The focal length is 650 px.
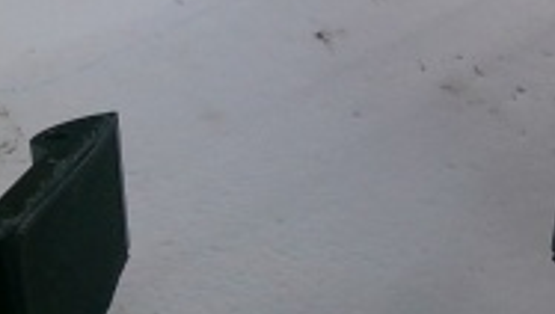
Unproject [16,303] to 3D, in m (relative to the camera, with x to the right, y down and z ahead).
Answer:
(-0.029, 0.016, 0.072)

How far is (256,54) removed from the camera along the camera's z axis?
24.3 centimetres

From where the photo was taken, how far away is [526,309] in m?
0.168

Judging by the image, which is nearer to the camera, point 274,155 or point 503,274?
point 503,274

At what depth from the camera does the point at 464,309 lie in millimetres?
167

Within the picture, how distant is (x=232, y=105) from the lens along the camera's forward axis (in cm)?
22.0

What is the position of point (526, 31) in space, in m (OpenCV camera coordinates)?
(0.106, -0.054, 0.272)

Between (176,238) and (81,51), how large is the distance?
95 mm

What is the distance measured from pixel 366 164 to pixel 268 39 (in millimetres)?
74

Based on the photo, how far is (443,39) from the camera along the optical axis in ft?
0.859

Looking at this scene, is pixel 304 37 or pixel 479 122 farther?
pixel 304 37

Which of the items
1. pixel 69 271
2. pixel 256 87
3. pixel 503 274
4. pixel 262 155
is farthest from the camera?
pixel 256 87

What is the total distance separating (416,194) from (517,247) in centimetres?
3.3

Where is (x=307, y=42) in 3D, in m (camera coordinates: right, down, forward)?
(0.012, -0.045, 0.251)

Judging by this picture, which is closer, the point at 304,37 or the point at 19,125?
the point at 19,125

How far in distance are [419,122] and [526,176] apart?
0.039 m

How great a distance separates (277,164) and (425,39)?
0.323ft

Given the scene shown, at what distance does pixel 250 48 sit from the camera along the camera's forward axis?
0.806ft

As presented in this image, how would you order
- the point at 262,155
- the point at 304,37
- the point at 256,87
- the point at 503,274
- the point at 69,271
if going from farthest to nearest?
the point at 304,37 > the point at 256,87 > the point at 262,155 > the point at 503,274 > the point at 69,271

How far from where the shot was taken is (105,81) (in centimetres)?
22.3

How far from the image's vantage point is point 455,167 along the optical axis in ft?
0.677

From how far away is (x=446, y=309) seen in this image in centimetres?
16.6
